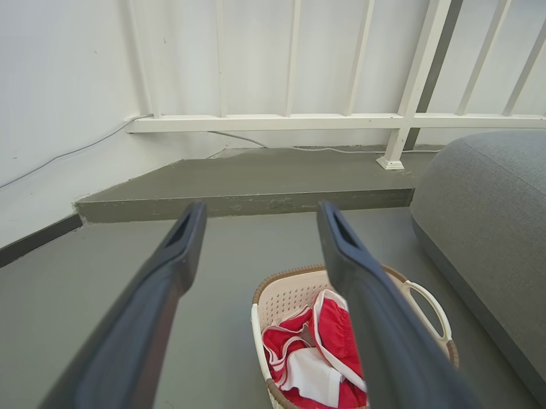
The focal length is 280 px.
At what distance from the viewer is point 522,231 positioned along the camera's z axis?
1.504 ft

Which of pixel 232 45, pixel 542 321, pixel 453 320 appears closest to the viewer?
pixel 542 321

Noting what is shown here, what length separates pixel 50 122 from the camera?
0.587 meters

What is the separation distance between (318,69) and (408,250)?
0.673 metres

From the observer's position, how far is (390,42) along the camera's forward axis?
0.975 metres

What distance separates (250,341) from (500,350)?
458 mm

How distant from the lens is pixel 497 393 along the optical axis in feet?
1.600

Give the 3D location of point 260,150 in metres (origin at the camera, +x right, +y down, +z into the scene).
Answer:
(-0.050, -0.210, 1.065)

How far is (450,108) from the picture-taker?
1105 millimetres

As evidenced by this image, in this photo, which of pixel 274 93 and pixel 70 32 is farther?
pixel 274 93

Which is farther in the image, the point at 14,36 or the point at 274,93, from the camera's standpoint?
the point at 274,93

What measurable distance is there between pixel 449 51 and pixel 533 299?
35.05 inches

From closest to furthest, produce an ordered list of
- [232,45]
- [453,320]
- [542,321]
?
[542,321] < [453,320] < [232,45]

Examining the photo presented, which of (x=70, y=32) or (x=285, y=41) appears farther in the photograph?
(x=285, y=41)

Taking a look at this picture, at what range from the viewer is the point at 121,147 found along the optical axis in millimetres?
757

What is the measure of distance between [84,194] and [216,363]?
22.41 inches

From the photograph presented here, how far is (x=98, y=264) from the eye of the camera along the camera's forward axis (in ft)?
2.124

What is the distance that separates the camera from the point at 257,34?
88.7 centimetres

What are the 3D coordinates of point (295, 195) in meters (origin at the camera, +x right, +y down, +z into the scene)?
(0.065, -0.027, 0.833)

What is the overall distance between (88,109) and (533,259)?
3.065 feet

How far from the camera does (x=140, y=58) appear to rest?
2.229ft

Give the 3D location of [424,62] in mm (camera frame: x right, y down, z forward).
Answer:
(433, -408, 806)

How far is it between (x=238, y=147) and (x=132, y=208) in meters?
0.483
